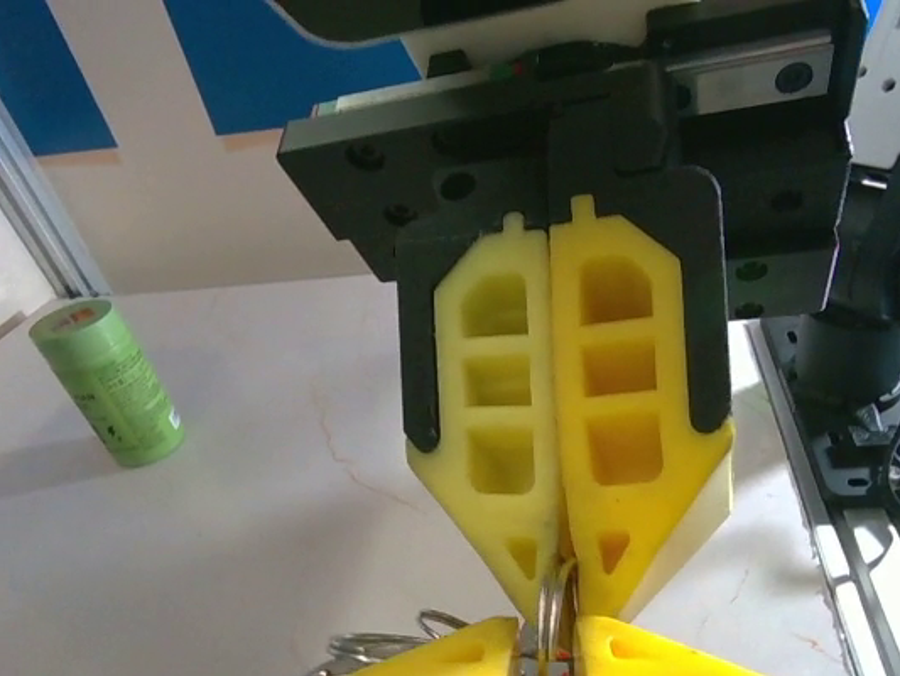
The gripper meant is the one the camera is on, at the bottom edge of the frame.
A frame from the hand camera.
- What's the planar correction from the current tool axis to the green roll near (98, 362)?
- 277 mm left / 82 mm down
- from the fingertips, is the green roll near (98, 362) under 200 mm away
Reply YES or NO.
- NO
